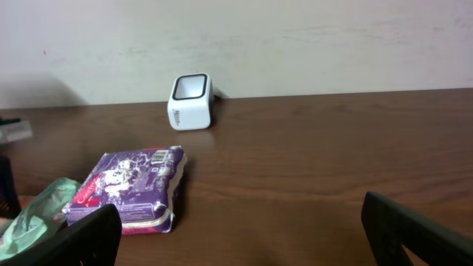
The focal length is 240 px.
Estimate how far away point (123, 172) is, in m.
0.32
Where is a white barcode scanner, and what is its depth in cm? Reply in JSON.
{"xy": [191, 99], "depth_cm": 49.4}
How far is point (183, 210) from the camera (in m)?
0.33
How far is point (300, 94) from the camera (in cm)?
59.7
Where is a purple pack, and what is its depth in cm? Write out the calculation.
Position in the image: (134, 178)
Edge pixels: (76, 193), (176, 189)
Size in pixels = √((176 − 76)² + (193 − 189)²) = 100 px
Actual size ≈ 12.3 cm
Distance = focal length × actual size ÷ size in pixels = 240 × 12.3 ÷ 100 = 29.5 cm
